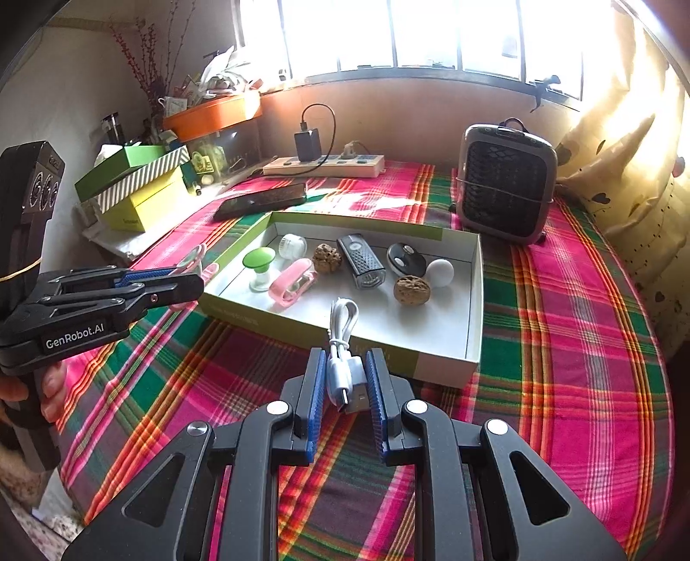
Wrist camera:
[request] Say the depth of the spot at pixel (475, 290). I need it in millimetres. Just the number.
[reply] 210
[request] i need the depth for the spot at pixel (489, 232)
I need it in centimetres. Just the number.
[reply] 28.3
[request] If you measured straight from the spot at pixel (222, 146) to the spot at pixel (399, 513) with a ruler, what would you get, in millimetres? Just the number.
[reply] 737
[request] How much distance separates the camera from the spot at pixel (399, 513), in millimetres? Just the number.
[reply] 110
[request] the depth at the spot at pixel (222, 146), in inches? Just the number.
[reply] 21.6
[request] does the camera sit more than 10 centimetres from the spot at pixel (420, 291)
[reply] Yes
